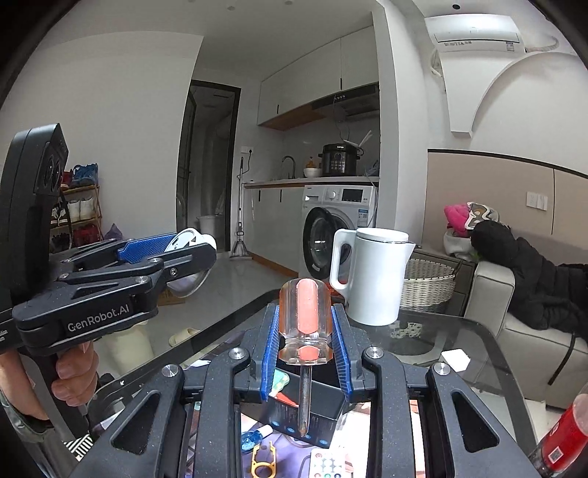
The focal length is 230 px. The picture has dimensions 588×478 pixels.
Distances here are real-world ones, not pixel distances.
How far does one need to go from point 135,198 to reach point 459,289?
89.23 inches

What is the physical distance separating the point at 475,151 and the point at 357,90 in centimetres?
100.3

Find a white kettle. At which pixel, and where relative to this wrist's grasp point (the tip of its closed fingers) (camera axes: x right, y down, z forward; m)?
(375, 281), offset (0.162, 0.024, 0.371)

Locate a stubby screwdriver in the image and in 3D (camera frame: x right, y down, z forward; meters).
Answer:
[306,318], at (0.001, 0.032, 0.111)

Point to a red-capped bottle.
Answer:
(562, 438)

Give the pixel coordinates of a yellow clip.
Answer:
(258, 464)

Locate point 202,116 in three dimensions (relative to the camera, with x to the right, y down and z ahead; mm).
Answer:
(-1541, -2098, 2685)

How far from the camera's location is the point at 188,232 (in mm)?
165

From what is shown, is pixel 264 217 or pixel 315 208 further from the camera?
pixel 264 217

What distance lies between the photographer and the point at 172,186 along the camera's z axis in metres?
1.50

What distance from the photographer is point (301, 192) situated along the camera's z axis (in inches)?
70.48

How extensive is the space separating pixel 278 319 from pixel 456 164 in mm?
1724

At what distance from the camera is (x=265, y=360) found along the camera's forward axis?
0.08 m

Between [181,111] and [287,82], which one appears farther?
[287,82]

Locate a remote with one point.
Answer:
(327, 463)

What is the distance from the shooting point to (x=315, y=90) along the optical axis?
1.68 meters

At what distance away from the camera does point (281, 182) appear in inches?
78.26

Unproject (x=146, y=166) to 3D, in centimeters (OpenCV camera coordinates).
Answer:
(-121.7, -68.7, 132.5)

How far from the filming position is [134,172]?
127.4 centimetres

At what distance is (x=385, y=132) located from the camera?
3.658ft

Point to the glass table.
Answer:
[459, 342]

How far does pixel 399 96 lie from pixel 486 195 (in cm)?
86.5

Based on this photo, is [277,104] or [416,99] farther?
[277,104]
